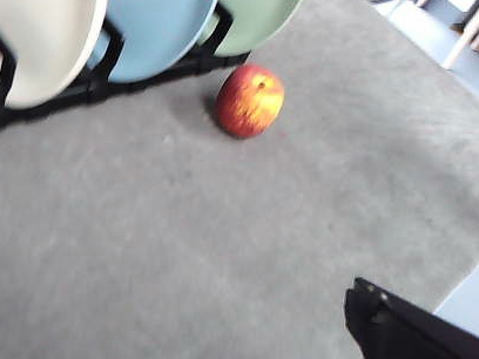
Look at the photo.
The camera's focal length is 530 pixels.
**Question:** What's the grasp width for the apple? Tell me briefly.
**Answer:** Best guess: 6.7 centimeters.

